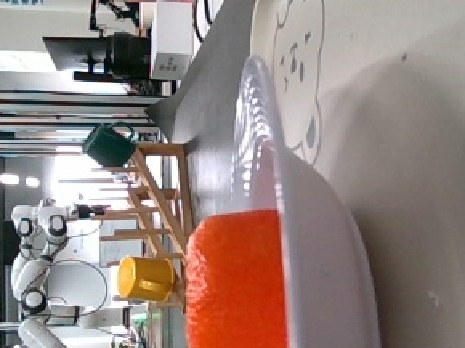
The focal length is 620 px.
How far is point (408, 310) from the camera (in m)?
0.197
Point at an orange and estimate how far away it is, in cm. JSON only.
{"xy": [236, 324], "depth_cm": 20.0}
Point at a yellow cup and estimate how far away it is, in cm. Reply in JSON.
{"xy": [148, 279], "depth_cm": 95.8}
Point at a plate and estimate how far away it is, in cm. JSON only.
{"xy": [329, 287], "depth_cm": 17.1}
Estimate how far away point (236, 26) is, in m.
0.567
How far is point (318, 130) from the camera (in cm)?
29.7
